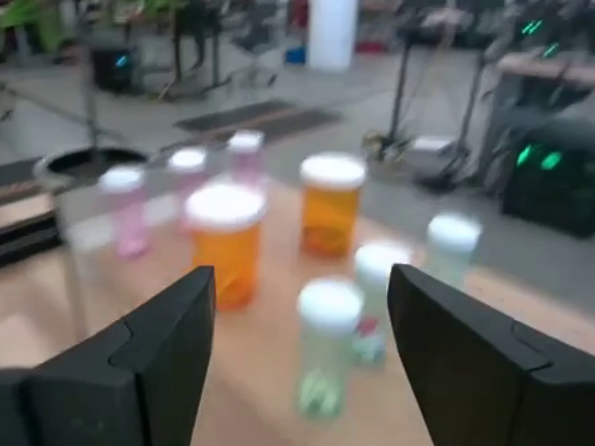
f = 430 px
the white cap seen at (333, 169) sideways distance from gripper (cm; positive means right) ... +3.9
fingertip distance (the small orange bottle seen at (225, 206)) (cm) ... 14.9
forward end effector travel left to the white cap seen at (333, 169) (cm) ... 20.1
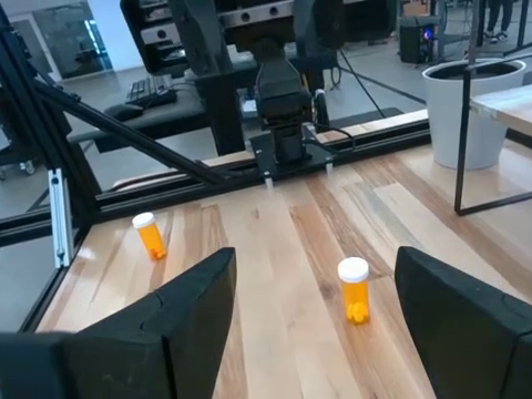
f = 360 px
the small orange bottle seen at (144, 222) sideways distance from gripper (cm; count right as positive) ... -18.9
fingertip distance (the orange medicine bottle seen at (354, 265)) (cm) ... 21.3
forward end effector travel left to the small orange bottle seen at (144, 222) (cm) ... 32.4
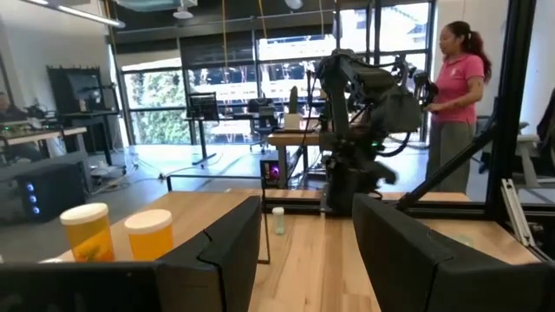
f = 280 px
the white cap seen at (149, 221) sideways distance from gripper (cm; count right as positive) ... -14.4
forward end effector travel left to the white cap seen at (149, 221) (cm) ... 14.8
